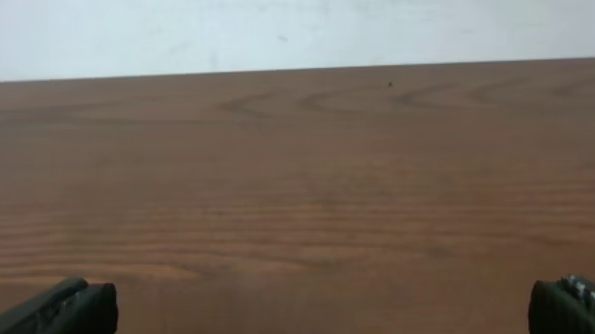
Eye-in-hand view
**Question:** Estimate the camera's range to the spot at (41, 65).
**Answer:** around 58.5 cm

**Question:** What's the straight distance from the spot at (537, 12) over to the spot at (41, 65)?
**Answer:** around 64.7 cm

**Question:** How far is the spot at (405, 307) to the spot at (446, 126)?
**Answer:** around 24.1 cm

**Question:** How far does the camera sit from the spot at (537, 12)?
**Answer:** around 58.7 cm

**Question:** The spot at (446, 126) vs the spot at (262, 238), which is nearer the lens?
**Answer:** the spot at (262, 238)

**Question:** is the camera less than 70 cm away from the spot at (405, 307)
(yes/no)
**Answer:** yes

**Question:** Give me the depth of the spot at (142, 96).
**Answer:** around 55.2 cm

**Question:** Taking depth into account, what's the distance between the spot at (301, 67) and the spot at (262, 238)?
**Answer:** around 32.3 cm

